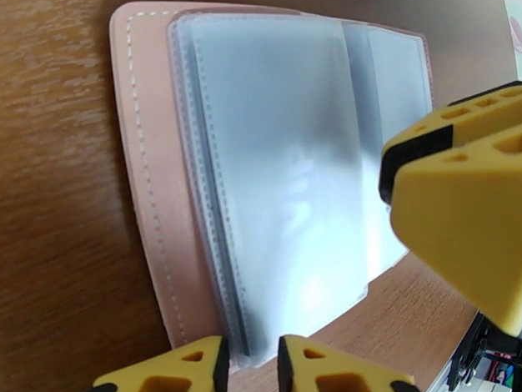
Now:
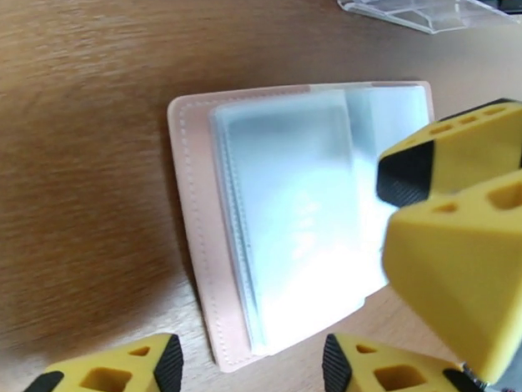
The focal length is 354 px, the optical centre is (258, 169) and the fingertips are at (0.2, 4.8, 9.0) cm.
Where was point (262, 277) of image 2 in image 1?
[245, 264]
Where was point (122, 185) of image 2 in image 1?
[39, 128]
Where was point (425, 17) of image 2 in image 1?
out of view
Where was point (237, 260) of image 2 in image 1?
[206, 240]
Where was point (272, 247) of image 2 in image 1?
[255, 219]
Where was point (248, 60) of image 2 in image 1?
out of view
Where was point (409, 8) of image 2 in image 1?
out of view
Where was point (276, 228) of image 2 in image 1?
[262, 193]
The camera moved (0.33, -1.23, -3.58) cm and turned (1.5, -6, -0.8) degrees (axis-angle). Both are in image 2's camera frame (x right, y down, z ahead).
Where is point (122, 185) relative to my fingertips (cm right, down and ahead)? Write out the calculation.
Same point in image 1: (39, 128)
Lens distortion: too large to triangulate
Depth by eye ≈ 10.2 cm
Right of the camera ≈ -4.1 cm
Down from the camera ≈ 0.5 cm
From the fingertips = (right, down, depth) − fingertips = (-4.1, 0.5, 10.2) − (0.2, 4.8, 9.0) = (-4.3, -4.3, 1.2) cm
If I closed now, would that point be between the fingertips? no
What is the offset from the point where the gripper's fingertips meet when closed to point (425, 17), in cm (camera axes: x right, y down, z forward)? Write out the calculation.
Same point in image 1: out of view, so can't triangulate
Depth by eye ≈ 16.7 cm
Right of the camera ≈ 9.5 cm
Down from the camera ≈ -8.5 cm
From the fingertips = (right, down, depth) − fingertips = (9.5, -8.5, 16.7) − (0.2, 4.8, 9.0) = (9.3, -13.3, 7.7) cm
If I closed now, would that point be between the fingertips? no
